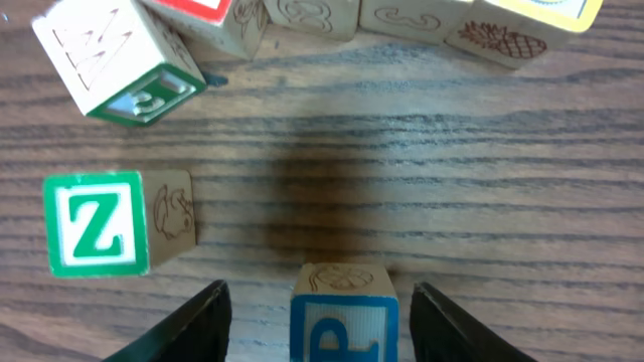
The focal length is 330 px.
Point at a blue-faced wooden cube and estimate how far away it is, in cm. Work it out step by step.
Location: (345, 301)
Opposite edges: (291, 312), (397, 312)
Size in the image = 397 − 291 = 106 px
Physical size ≈ 2.9 cm
Depth = focal length × physical size ÷ size in the image = 330 × 2.9 ÷ 106 = 9.0 cm
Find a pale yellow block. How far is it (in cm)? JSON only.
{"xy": [508, 30], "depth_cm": 9.1}
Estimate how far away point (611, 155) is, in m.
0.11
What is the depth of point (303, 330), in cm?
8.8
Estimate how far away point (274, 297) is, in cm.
12.0
